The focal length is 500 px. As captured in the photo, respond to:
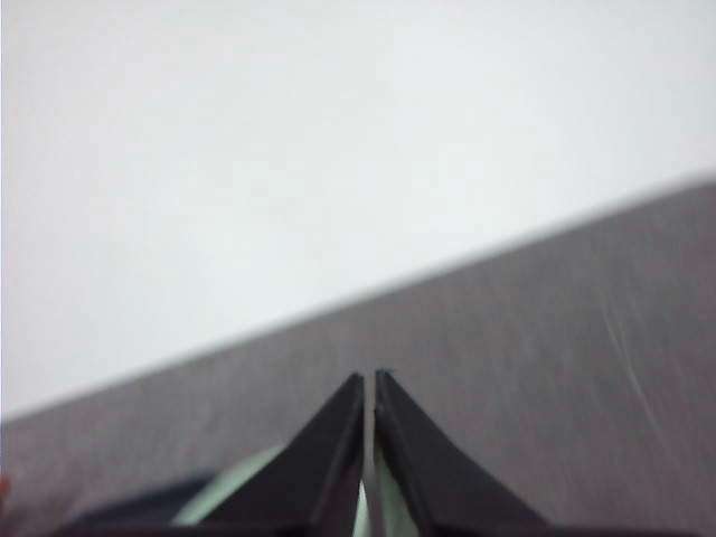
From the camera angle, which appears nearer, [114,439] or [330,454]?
[330,454]

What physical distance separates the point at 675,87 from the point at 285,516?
2.529ft

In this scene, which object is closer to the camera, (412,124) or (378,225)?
(412,124)

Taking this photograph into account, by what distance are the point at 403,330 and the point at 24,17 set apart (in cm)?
59.1

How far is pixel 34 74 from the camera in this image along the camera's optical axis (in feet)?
2.098

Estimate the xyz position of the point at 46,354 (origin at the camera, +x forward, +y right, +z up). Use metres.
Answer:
(0.798, -0.504, -0.136)

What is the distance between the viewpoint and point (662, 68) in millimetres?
655

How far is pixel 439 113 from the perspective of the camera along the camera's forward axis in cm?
68.2

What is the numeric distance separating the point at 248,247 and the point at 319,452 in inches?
26.94

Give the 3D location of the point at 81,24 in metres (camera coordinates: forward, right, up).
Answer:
(0.614, -0.347, 0.295)

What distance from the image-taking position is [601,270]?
539 millimetres

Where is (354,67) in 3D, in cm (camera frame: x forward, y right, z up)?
(64.9, -1.7, 25.5)

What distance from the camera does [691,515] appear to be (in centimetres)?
26.0

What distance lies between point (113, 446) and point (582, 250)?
58.0 centimetres

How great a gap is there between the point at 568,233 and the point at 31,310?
2.602ft

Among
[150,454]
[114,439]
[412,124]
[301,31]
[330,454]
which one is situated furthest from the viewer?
[412,124]

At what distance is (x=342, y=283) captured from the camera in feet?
2.498

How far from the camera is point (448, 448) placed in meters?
0.087

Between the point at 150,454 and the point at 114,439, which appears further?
the point at 114,439

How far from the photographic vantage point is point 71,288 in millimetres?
765

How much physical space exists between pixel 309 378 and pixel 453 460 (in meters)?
0.473

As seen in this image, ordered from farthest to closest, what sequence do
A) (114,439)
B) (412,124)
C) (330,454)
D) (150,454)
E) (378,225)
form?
(378,225) > (412,124) > (114,439) > (150,454) > (330,454)

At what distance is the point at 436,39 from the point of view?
0.639 meters
